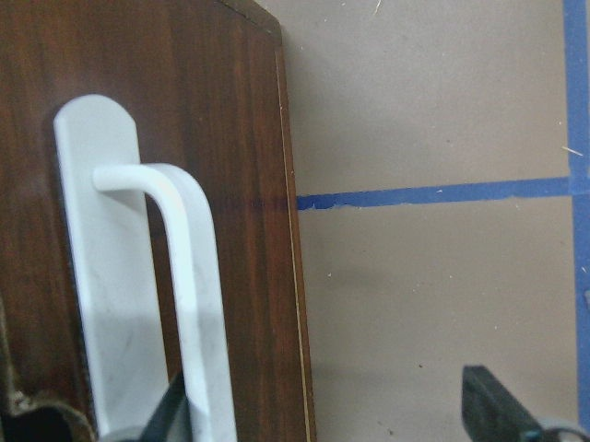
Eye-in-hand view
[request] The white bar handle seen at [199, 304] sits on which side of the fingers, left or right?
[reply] left
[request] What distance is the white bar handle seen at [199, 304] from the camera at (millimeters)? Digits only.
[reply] 120
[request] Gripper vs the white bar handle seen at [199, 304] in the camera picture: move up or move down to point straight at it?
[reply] up
